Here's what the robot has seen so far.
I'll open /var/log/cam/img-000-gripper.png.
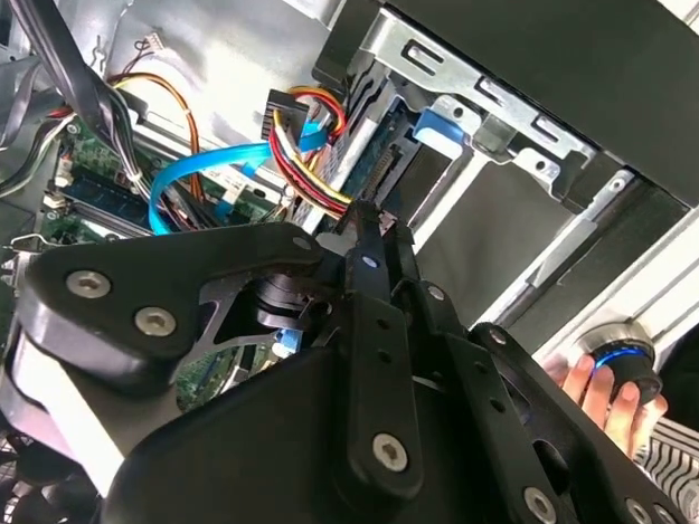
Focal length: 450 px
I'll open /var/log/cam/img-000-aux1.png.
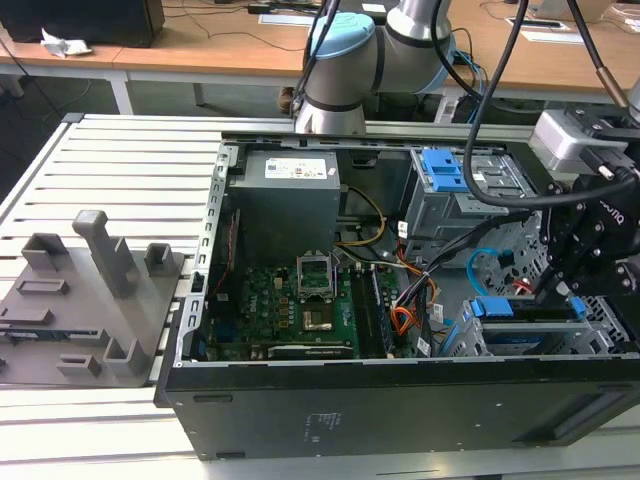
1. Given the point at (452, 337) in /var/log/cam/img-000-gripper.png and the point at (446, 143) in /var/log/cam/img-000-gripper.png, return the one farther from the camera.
the point at (446, 143) in /var/log/cam/img-000-gripper.png
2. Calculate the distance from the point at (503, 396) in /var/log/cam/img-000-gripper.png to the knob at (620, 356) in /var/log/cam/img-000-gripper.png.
about 37.1 cm
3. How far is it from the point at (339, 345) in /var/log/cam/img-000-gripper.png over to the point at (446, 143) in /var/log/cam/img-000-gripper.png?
about 8.7 cm
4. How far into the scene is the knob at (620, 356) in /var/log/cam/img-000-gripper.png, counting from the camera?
about 39.0 cm
